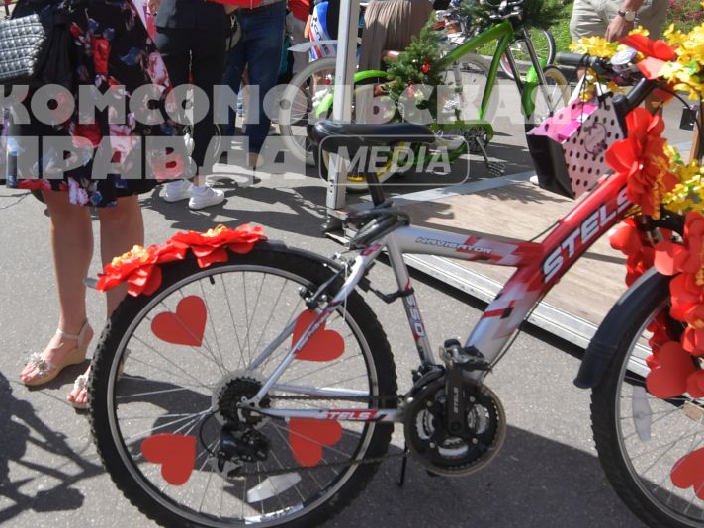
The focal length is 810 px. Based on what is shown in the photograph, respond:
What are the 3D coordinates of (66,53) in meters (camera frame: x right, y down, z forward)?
(-0.80, -0.59, 2.11)

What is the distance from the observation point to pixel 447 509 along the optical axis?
2.41m

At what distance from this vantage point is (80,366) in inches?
110

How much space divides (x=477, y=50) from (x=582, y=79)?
3740 mm

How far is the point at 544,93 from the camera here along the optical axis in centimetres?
636

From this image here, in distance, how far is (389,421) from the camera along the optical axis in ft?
7.13

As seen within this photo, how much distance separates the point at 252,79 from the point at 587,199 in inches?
122

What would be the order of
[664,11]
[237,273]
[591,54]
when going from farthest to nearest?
[664,11], [591,54], [237,273]

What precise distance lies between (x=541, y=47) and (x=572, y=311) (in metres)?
4.25

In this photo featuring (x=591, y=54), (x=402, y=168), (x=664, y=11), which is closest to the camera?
(x=591, y=54)

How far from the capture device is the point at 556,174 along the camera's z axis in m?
2.52

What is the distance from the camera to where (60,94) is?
7.01 ft

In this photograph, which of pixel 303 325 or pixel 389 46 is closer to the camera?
pixel 303 325

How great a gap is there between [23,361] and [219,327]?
3.52ft

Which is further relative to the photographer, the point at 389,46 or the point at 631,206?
the point at 389,46

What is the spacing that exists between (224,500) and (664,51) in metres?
1.65

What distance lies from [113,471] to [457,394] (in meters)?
0.87

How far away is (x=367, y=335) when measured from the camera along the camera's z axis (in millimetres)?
2084

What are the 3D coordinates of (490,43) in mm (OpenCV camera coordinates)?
(977, -1641, 6034)

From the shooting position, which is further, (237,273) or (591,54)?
(591,54)

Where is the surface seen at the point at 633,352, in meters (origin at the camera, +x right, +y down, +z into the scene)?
(0.69, 0.20, 2.32)

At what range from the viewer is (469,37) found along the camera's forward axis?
6.30 m

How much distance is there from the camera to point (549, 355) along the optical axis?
327cm
